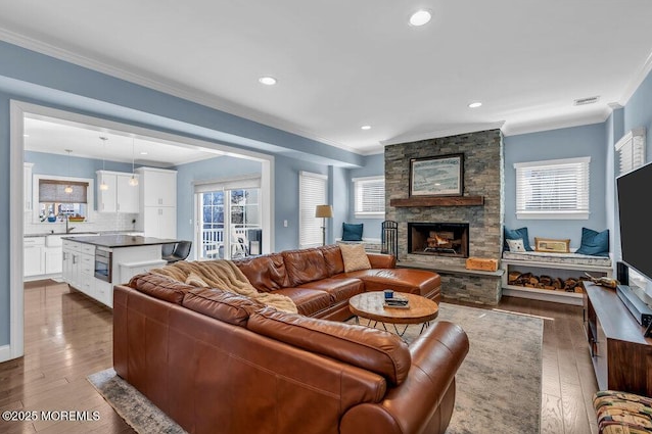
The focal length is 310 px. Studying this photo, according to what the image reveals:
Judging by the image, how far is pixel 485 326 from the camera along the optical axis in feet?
11.9

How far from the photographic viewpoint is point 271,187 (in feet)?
18.0

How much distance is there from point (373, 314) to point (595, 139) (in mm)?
4599

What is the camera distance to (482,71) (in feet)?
10.2

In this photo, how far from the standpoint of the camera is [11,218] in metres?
2.78

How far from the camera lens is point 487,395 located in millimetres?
2209

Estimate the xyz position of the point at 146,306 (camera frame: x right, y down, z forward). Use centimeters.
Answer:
(-115, 58, 200)

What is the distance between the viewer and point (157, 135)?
3850 mm

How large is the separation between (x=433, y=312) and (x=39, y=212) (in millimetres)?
8135

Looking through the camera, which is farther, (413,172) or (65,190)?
(65,190)

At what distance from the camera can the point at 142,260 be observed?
14.5 ft

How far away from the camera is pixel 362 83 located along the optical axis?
3402mm

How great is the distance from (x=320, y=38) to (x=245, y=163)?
13.9ft

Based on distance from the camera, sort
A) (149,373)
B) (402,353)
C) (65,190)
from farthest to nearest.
(65,190), (149,373), (402,353)

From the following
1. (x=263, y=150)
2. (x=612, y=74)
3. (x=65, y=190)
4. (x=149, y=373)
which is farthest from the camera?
(x=65, y=190)

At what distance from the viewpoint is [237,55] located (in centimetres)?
281

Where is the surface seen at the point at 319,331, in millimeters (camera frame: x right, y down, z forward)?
(-27, 468, 1278)

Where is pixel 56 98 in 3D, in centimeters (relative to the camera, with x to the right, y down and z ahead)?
(-250, -110, 290)

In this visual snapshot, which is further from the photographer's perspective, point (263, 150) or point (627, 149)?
point (263, 150)

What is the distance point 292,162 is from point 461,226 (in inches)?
127

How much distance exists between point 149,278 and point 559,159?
5718 mm

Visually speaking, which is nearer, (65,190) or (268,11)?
(268,11)

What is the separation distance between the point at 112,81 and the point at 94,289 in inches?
119
